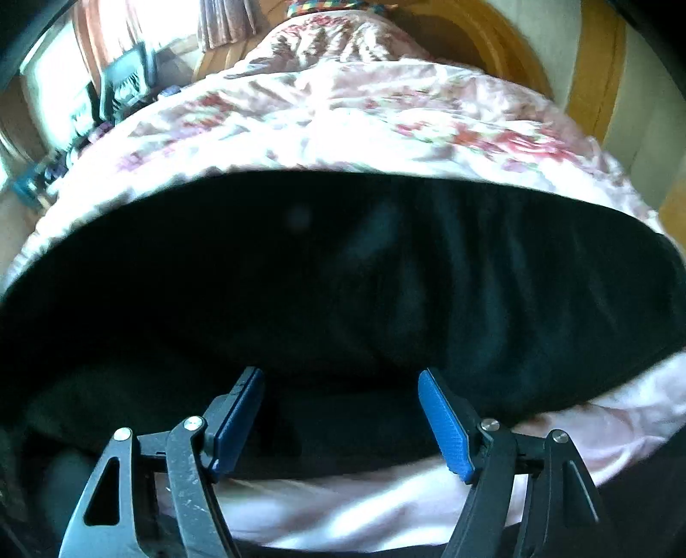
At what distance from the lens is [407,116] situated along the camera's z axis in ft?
0.891

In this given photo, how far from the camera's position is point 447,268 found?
0.139 m

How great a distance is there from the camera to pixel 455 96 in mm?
298

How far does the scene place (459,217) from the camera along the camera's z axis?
151mm

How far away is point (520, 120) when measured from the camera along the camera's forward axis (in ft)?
0.896

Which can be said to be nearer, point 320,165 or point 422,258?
point 422,258

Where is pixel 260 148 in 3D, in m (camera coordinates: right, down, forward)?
(-0.085, -0.159, 0.238)

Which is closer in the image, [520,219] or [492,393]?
[492,393]

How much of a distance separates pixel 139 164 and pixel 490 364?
475 mm

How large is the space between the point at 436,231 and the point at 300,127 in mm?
258

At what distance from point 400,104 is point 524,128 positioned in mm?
186

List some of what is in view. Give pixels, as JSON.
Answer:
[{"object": "pants", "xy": [343, 279]}]

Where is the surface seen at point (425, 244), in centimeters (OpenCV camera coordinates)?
(4.9, -3.1, 14.5)

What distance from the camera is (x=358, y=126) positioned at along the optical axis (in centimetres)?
25.2

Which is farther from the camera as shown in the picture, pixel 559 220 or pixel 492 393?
pixel 559 220

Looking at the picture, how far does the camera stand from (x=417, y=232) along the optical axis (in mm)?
148

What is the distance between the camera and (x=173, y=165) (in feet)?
0.833

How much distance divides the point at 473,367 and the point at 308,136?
278mm
